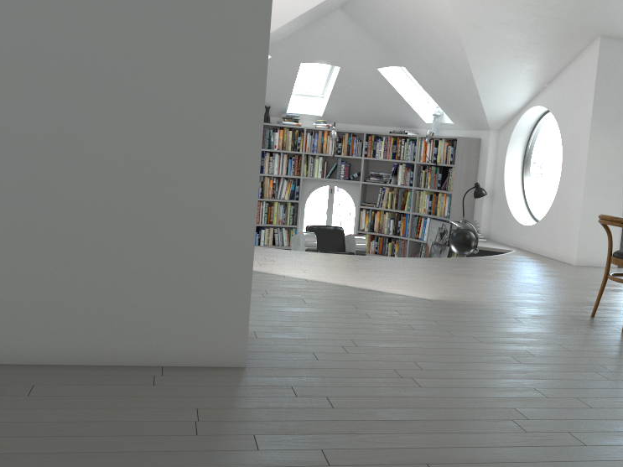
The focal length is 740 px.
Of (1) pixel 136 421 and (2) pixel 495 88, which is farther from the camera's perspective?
(2) pixel 495 88

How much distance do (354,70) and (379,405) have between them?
8.21 m

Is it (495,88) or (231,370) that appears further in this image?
(495,88)

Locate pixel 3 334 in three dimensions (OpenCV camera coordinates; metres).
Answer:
(-1.28, 0.42, 3.16)

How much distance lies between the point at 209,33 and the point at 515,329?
263 centimetres

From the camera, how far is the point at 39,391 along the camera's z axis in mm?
2883

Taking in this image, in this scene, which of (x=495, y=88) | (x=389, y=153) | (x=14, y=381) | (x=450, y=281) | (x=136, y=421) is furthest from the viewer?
(x=389, y=153)

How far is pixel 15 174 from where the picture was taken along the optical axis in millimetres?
3094

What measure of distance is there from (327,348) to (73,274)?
1.31m

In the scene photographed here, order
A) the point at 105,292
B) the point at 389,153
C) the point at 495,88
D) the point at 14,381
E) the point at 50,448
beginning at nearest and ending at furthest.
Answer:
the point at 50,448 < the point at 14,381 < the point at 105,292 < the point at 495,88 < the point at 389,153

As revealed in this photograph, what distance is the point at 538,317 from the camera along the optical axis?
4.98m

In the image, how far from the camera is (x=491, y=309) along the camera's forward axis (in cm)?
512

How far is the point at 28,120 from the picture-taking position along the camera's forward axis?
3.08 m

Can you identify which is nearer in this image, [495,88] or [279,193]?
[495,88]

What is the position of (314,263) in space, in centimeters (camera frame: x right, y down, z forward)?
(3, 27, 662)

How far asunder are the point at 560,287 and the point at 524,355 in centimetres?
257

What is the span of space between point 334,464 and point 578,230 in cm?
620

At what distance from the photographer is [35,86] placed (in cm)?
307

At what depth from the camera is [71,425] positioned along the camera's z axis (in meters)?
2.57

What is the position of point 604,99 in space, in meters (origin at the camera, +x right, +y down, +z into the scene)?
(3.12, -1.43, 7.74)

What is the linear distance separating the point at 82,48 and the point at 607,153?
6276mm

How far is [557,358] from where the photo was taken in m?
3.92

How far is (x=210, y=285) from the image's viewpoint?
3299 mm
